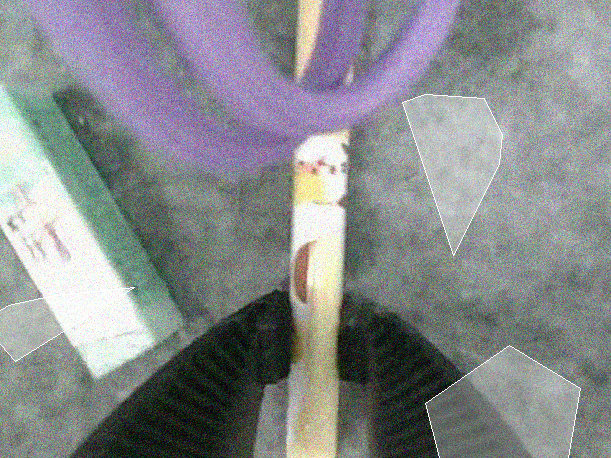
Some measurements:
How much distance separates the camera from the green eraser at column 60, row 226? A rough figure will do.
It's 0.12 m away.
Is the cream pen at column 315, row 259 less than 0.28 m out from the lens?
yes
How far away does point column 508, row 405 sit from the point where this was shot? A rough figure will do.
Somewhere near 0.12 m.
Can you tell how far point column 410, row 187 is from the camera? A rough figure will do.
Around 0.12 m.
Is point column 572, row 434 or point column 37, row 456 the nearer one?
Looks like point column 572, row 434.
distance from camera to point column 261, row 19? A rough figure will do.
That's 0.13 m.
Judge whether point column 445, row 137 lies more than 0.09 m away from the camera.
yes
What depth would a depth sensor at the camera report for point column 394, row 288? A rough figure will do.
About 0.12 m from the camera.
